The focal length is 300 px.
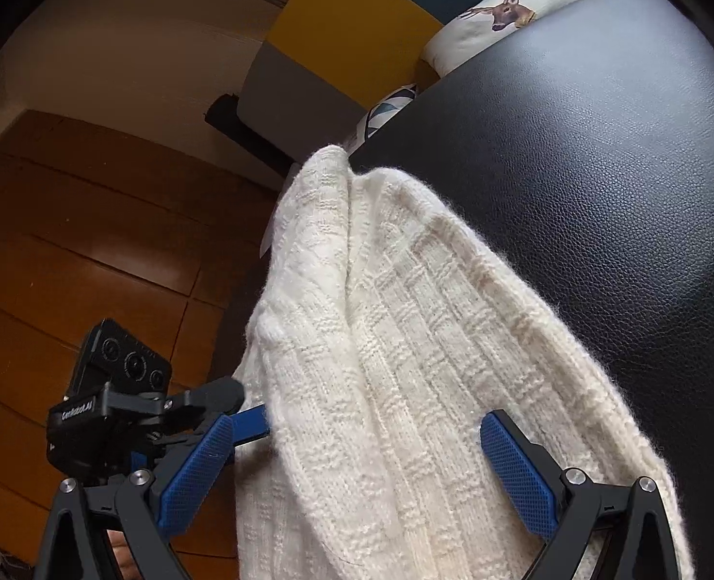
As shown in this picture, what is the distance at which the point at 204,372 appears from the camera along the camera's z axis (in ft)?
3.63

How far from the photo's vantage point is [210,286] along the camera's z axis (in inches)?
49.49

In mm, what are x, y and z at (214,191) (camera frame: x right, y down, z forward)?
(-757, -548, 1412)

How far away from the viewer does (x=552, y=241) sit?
12.9 cm

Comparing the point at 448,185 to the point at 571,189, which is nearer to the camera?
the point at 571,189

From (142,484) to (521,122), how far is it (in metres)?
0.28

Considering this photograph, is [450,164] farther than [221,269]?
No

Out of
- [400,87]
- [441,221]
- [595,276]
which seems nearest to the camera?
[595,276]

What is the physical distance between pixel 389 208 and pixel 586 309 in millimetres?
160

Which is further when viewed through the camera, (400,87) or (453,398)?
(400,87)

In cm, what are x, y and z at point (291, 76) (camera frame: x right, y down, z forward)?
(-20.6, -70.0, 76.8)

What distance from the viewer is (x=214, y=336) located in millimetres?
1192

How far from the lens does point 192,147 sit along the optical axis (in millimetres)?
1354

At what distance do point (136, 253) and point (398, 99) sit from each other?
1247 millimetres

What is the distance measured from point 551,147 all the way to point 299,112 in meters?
0.97

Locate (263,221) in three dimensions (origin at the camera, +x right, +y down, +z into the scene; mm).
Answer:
(-500, -374, 1524)

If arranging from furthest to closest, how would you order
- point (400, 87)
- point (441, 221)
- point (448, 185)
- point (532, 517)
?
1. point (400, 87)
2. point (448, 185)
3. point (441, 221)
4. point (532, 517)

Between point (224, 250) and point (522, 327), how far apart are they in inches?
56.89

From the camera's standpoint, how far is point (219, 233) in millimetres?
1365

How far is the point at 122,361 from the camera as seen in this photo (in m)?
0.18

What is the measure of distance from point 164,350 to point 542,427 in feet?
4.34

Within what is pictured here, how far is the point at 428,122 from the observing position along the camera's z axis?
28.5cm

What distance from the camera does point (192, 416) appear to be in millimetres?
130
